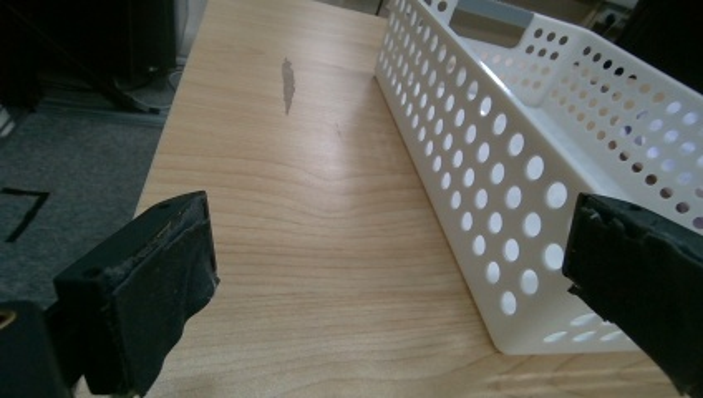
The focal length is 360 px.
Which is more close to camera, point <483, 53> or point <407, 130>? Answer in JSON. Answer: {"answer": "point <407, 130>"}
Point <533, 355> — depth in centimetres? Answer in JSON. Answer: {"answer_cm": 15.7}
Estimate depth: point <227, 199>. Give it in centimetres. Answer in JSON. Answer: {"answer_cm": 17.4}
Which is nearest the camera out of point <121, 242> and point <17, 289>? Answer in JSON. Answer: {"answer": "point <121, 242>"}
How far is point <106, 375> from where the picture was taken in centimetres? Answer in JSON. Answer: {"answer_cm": 5.8}
